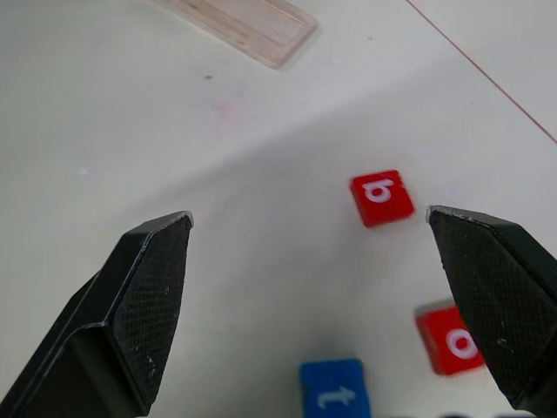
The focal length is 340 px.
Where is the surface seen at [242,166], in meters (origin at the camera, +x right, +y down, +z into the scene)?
(-0.020, -0.026, 0.215)

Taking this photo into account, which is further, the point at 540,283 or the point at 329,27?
the point at 329,27

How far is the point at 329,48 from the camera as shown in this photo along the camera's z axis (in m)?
0.27

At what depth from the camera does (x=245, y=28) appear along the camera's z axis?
270mm

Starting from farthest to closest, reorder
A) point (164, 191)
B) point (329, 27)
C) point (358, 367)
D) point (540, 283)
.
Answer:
point (329, 27) → point (164, 191) → point (358, 367) → point (540, 283)

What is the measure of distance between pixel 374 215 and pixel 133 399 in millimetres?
163

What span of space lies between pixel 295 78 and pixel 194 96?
0.244 feet

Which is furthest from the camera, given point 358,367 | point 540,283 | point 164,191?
point 164,191

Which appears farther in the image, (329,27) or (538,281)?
(329,27)

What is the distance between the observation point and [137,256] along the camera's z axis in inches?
2.69

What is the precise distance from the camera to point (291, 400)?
0.16 metres

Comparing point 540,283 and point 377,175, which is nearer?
point 540,283

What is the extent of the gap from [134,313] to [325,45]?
26.3 centimetres

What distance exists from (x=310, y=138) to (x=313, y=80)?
0.05 m

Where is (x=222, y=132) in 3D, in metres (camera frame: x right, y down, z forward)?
(-0.034, -0.050, 0.225)

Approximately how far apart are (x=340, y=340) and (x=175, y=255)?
0.12 m

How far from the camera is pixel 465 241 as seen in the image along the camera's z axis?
0.08 m

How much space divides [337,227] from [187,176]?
0.09 meters

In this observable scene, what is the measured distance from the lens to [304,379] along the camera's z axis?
0.16m

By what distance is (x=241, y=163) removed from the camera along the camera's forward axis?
0.22 metres

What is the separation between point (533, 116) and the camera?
257 mm

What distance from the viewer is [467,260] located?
0.08 metres

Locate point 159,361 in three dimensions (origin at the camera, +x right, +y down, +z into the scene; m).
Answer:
(-0.025, 0.034, 0.075)
